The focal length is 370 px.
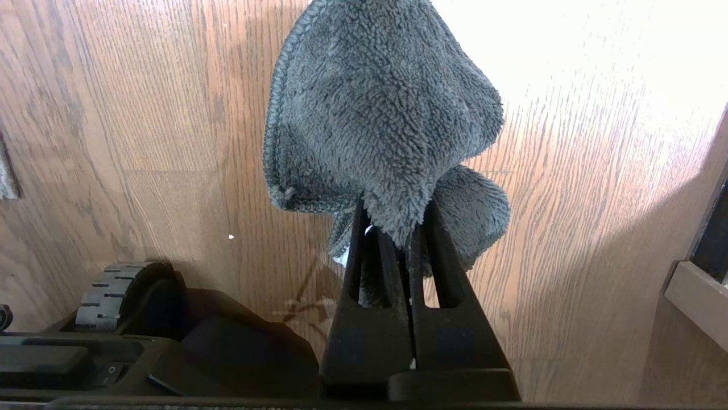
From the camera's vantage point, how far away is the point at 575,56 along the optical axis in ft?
1.318

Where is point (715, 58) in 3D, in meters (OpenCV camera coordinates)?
(0.395, -0.159, 0.401)

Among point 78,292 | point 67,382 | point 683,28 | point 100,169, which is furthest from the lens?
point 78,292

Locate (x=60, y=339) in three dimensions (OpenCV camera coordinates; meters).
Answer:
(-0.301, 0.138, 0.361)

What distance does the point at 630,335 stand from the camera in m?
0.555

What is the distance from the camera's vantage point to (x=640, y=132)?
1.423ft

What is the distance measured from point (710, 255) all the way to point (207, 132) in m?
0.661

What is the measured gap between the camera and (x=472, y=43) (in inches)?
15.72

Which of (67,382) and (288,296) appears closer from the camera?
(67,382)

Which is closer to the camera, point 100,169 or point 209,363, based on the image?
point 209,363

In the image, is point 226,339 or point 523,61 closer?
point 523,61

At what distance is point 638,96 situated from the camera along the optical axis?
0.418 m

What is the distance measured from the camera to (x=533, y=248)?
0.499 metres

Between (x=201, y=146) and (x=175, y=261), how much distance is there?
0.183 meters

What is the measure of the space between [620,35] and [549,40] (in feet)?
0.256

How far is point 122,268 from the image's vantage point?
1.490 ft

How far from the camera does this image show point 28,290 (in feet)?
1.840

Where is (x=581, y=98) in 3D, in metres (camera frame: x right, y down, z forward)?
(0.254, -0.120, 0.419)

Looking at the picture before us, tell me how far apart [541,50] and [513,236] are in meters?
0.232

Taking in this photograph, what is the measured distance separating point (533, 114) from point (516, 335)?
0.340 meters

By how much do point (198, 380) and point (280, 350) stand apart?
0.181 m

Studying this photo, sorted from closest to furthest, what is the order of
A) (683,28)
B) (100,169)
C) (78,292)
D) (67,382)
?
(67,382) < (683,28) < (100,169) < (78,292)

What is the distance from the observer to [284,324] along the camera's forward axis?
0.561 meters
